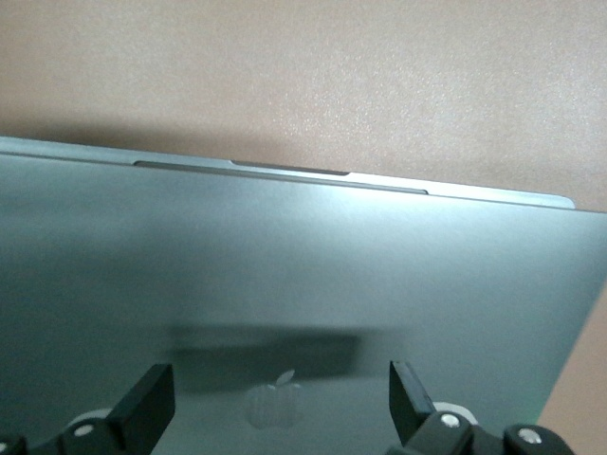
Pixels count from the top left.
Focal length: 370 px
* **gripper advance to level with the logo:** 2 cm
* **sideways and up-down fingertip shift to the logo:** Left 0 cm and down 3 cm
